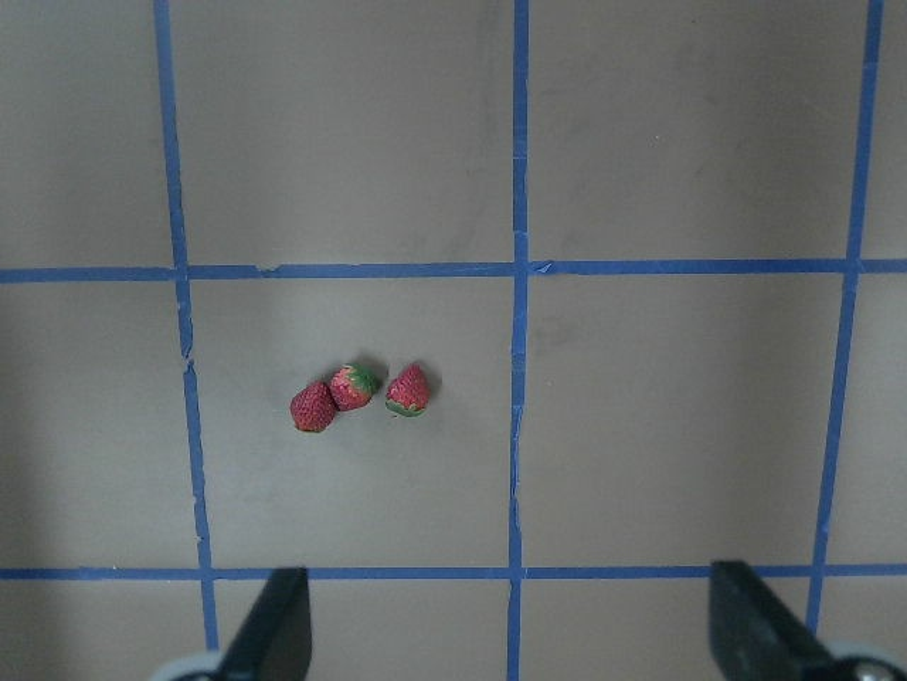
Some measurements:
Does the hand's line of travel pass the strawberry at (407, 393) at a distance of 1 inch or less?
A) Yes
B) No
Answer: B) No
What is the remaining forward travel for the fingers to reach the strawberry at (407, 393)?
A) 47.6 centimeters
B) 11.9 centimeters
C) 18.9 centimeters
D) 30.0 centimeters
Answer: D) 30.0 centimeters
